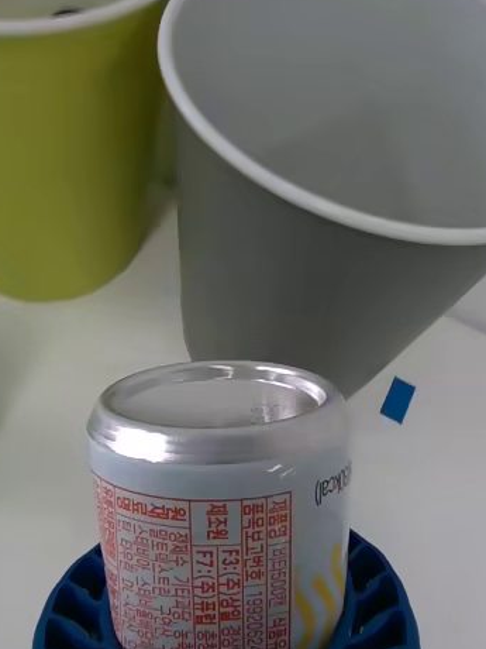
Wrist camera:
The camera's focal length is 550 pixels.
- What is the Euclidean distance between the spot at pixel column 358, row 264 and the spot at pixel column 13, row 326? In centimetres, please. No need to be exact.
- Best guess: 28cm.
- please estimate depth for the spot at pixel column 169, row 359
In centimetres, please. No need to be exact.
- It's 42cm away.
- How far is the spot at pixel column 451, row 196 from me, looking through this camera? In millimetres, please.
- 354mm from the camera.
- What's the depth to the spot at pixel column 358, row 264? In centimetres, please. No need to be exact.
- Depth: 23cm.
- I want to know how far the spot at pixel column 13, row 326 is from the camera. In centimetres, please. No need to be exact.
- It's roughly 41cm from the lens.
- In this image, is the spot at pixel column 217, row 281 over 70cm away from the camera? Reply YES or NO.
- NO
